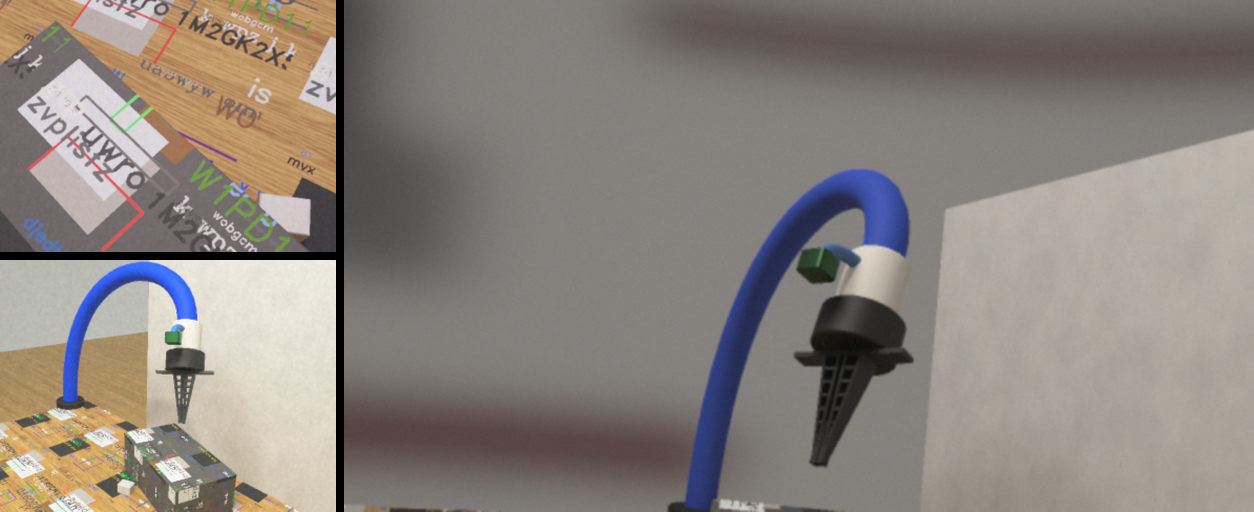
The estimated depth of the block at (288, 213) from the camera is 11.5 in.
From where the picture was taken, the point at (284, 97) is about 13.6 in away.
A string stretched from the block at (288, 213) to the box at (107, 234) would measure 4.8 in.
